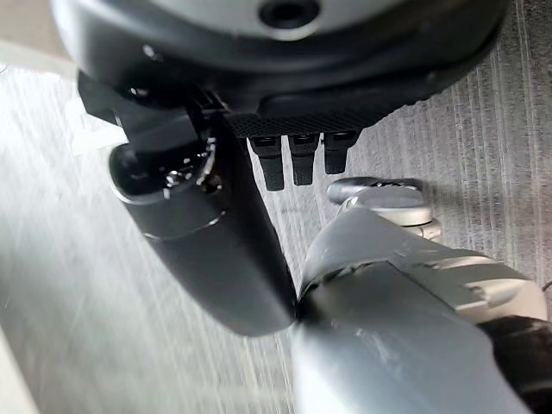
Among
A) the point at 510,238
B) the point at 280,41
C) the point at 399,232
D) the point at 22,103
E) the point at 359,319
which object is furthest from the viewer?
the point at 22,103

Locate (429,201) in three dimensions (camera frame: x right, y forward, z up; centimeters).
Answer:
(31.5, 53.5, 2.9)

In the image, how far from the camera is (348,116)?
7.7cm

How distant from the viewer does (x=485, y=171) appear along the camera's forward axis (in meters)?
0.49

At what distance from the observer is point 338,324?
10.4cm

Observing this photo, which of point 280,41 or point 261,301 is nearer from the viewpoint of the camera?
point 280,41

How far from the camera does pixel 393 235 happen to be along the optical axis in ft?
0.53

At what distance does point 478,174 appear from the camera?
49.9cm

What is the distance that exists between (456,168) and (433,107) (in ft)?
0.41

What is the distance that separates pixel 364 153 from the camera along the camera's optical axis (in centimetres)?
55.4

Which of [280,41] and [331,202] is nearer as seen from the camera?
[280,41]

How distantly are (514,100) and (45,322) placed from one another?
1.67 meters

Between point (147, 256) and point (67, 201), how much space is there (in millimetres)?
368

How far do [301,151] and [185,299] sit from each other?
780 mm

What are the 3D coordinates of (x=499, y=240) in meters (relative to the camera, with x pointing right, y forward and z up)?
(0.439, 0.510, -0.049)

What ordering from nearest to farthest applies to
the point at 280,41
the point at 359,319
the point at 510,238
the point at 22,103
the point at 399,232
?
1. the point at 280,41
2. the point at 359,319
3. the point at 399,232
4. the point at 510,238
5. the point at 22,103

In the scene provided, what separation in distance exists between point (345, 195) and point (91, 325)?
1059 mm

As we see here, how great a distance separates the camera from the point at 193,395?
88.6cm

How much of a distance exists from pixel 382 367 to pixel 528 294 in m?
0.10

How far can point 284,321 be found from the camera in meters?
0.10

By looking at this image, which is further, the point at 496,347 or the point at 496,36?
the point at 496,347

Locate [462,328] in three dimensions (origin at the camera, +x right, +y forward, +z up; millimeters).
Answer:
(75, 105, -45)

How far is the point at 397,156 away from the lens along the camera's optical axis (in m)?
0.54
